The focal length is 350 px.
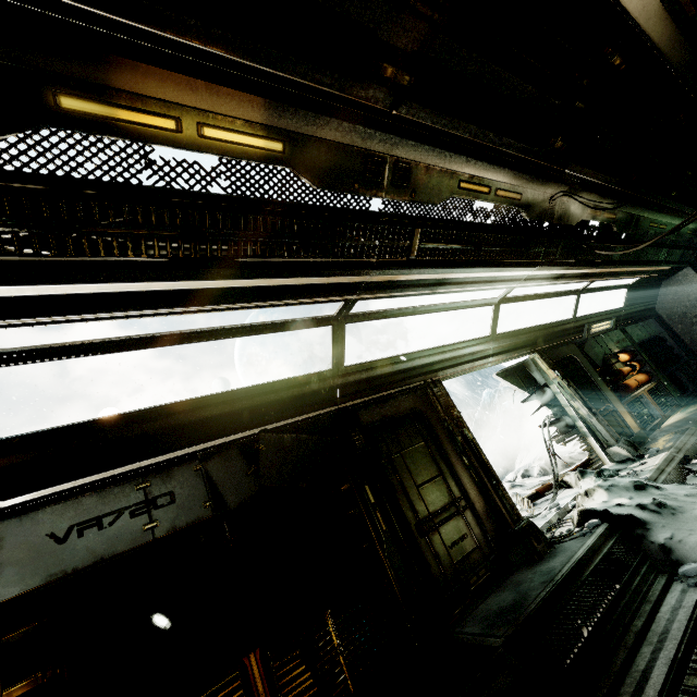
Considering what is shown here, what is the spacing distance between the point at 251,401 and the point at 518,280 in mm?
4856

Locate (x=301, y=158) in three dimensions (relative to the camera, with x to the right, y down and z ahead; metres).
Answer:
(-0.39, -1.55, 2.84)

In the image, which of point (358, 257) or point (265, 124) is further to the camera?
point (358, 257)

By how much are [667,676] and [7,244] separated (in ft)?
17.6

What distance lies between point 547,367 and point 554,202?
358 centimetres

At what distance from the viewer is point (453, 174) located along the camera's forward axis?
154 inches

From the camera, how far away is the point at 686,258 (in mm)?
11383

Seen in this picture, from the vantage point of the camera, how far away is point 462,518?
473 centimetres

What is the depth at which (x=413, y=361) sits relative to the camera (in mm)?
5434

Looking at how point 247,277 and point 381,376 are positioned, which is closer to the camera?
point 247,277

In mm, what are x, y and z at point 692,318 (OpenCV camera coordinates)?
(11993, -1045, 12164)

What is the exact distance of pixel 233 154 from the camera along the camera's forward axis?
2.54 metres

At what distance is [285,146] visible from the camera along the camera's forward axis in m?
2.74

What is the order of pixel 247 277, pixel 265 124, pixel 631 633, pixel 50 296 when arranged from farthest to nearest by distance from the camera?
pixel 631 633
pixel 247 277
pixel 265 124
pixel 50 296

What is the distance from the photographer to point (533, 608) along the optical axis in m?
3.46

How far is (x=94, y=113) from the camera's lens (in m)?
2.04

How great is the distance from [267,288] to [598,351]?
9.52m

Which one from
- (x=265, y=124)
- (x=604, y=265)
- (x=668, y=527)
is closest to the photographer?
(x=265, y=124)

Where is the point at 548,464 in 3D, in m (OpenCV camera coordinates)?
(6.52, 3.78, 11.37)

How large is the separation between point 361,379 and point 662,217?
895 cm

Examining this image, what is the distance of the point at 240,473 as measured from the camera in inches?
148

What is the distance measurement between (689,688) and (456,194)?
461 centimetres

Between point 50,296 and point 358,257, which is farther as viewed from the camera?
point 358,257
